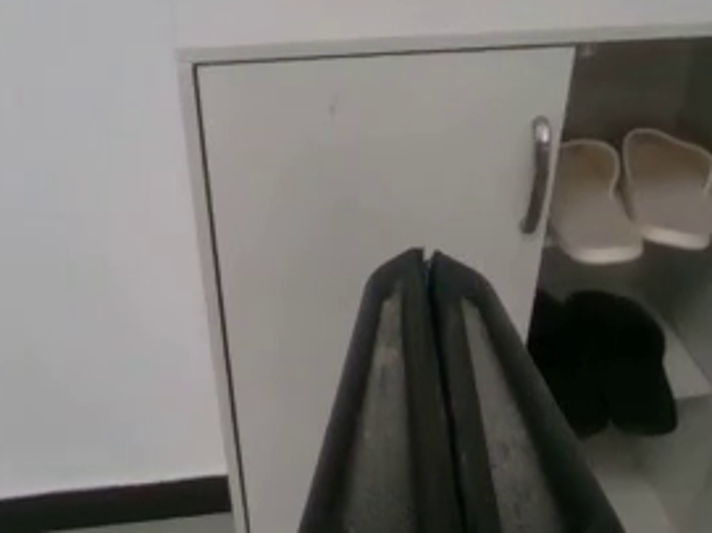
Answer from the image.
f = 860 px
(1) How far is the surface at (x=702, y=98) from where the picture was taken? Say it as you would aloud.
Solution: Ninety-two centimetres
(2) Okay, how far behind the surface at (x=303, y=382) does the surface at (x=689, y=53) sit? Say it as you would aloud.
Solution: Twenty-two centimetres
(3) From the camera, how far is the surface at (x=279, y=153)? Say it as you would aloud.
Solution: Fifty-eight centimetres
